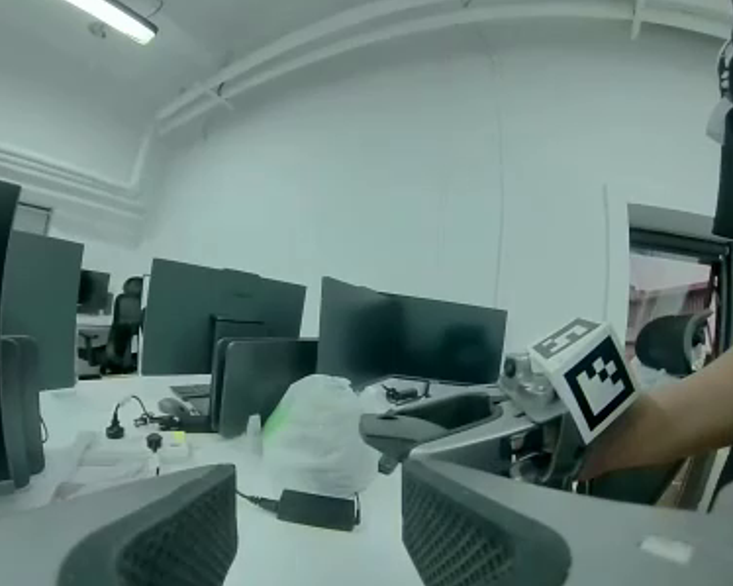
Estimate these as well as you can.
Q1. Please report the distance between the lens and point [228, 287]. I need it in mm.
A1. 817 mm

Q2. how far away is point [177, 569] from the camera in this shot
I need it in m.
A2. 0.057 m

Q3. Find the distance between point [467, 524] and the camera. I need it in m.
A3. 0.069 m

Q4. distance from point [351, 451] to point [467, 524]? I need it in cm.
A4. 47.5 cm

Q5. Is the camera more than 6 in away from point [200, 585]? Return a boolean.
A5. False

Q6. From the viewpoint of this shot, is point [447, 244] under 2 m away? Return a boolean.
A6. True

